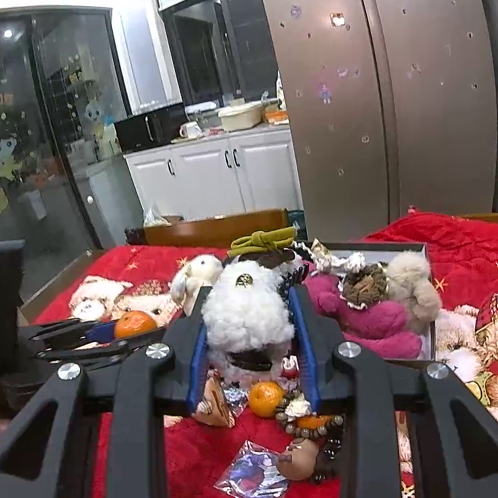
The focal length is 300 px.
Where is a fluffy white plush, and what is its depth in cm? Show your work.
Pixel: (243, 317)
Opposite edges: (206, 328), (288, 314)
Apparent size = sqrt((288 - 206)^2 + (328 - 314)^2) = 83 px
True size: about 2.8 cm
Distance from the camera = focal length * true size / apparent size = 300 * 2.8 / 83 = 10.1 cm
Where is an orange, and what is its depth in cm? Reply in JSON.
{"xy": [265, 396], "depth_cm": 25.6}
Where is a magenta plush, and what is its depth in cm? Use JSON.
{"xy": [376, 328], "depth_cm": 28.4}
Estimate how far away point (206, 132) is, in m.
1.91
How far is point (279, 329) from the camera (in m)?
0.09
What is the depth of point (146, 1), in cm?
181.5
